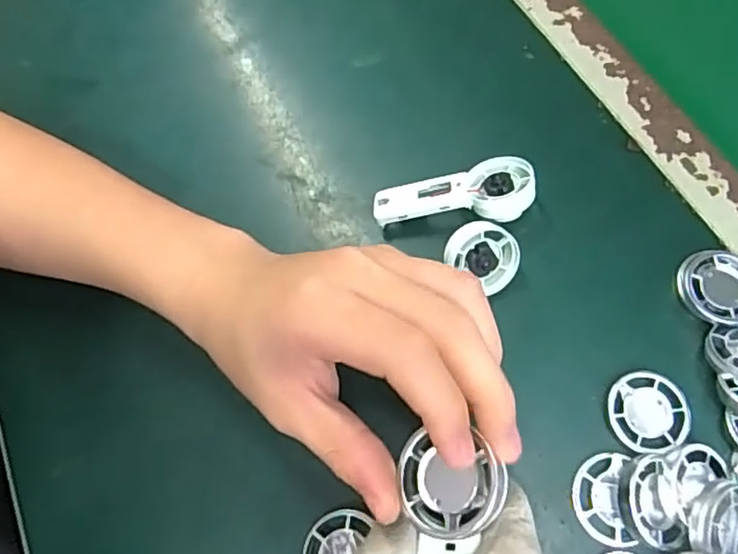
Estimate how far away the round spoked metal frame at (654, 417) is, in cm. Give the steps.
Edge pixels: (606, 412), (690, 412)
Physical size ≈ 4.2 cm
Apparent size = 690 − 606 = 84 px
Focal length ≈ 610 px
Distance from the camera = focal length × physical size / apparent size = 610 × 4.2 / 84 = 30.5 cm
